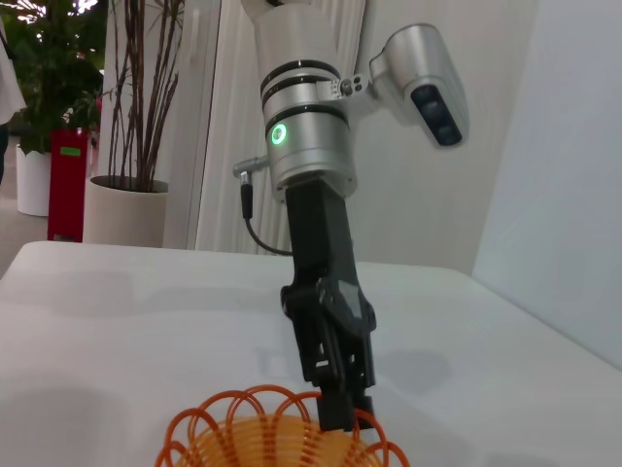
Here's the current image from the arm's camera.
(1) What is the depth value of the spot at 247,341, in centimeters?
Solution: Around 54 centimeters.
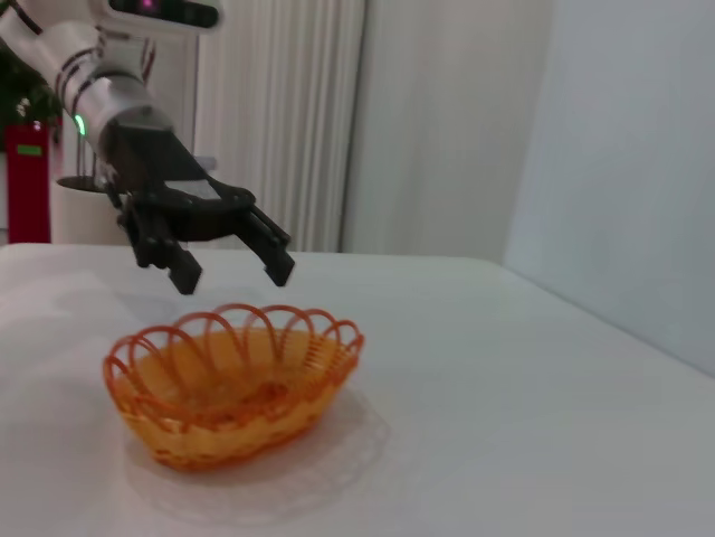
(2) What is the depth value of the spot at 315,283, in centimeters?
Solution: Around 74 centimeters.
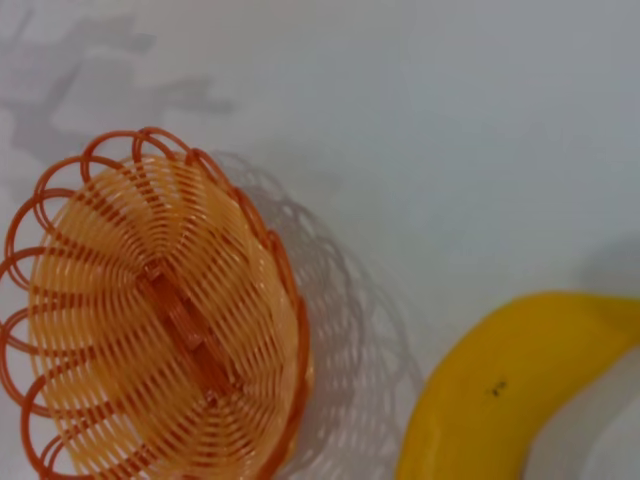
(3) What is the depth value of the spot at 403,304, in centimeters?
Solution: Around 25 centimeters.
